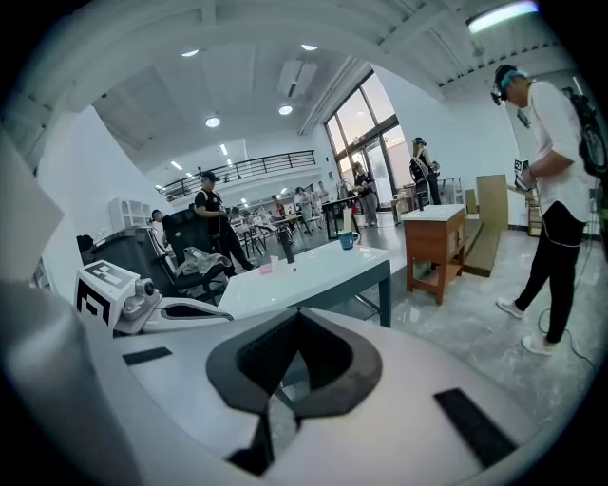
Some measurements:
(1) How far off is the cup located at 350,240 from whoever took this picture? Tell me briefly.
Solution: I'd estimate 0.70 m.
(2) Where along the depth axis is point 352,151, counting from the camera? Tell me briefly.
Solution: 4.76 m, roughly.
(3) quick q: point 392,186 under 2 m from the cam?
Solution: no
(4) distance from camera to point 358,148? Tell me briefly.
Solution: Roughly 4.48 m.
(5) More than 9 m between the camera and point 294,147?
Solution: no
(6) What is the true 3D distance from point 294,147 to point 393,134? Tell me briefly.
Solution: 4.15 m or so.
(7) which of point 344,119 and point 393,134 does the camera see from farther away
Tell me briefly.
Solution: Point 344,119 is further.
